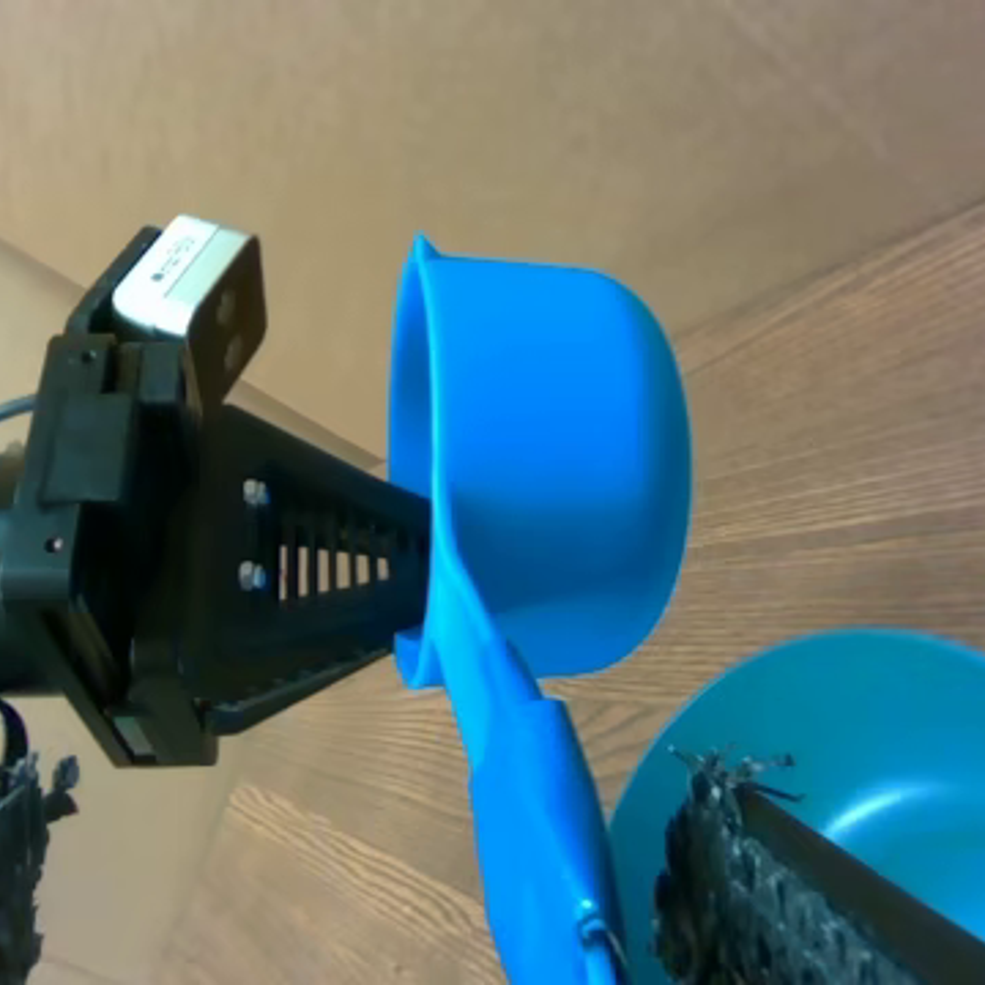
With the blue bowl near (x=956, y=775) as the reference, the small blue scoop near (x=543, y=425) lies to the left in the picture.
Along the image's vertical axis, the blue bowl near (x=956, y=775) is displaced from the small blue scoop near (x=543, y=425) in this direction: down.
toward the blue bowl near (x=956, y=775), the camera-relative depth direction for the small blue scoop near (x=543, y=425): farther
